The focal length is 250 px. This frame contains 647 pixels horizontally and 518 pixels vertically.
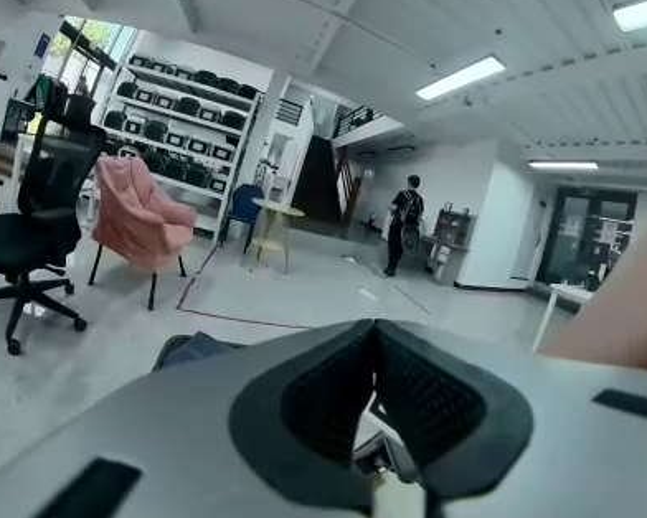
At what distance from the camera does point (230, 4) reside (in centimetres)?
197.8

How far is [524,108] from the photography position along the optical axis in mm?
2209

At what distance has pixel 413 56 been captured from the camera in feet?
6.30

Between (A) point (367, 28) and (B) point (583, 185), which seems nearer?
(A) point (367, 28)

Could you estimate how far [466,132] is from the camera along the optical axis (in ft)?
12.01

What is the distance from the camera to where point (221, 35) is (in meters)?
2.68

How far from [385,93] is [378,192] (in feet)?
9.67

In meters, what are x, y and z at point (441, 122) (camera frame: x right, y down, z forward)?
(2.059, -2.379, 3.628)

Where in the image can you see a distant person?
(400, 223)

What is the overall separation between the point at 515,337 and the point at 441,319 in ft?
3.03

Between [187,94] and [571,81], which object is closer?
[571,81]

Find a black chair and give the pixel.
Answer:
(25, 243)

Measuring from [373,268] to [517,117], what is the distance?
3.30 m

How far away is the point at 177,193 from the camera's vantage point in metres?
3.69

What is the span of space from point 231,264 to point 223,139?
5.862 feet

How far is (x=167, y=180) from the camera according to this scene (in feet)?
9.71

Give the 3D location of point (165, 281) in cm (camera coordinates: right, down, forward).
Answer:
(-127.3, 22.0, 196.5)

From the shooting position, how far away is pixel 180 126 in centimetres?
297.7

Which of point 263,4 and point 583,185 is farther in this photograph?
point 583,185
